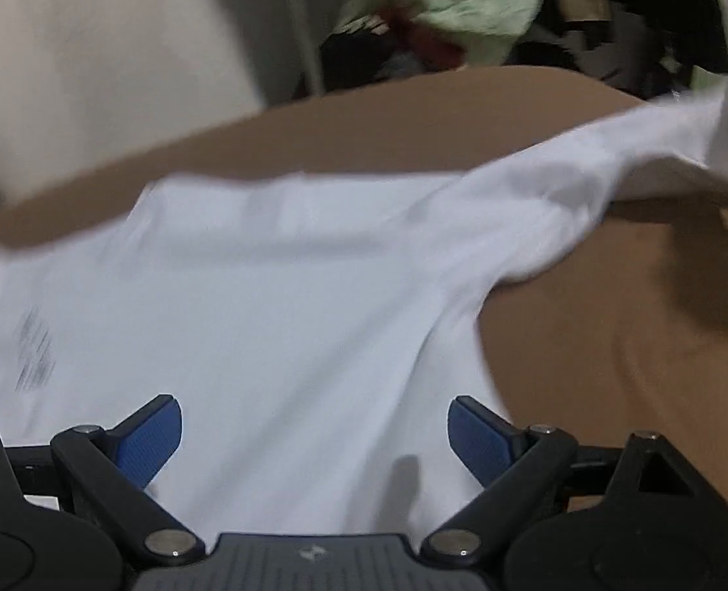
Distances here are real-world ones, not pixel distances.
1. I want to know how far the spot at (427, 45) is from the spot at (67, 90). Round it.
Close to 70 cm.
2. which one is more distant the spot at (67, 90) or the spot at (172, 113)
The spot at (172, 113) lies farther out.
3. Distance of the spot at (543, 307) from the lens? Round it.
That's 24 cm.
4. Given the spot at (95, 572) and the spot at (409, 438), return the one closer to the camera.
Pretty sure it's the spot at (95, 572).
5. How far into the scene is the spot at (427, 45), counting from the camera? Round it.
The depth is 91 cm.
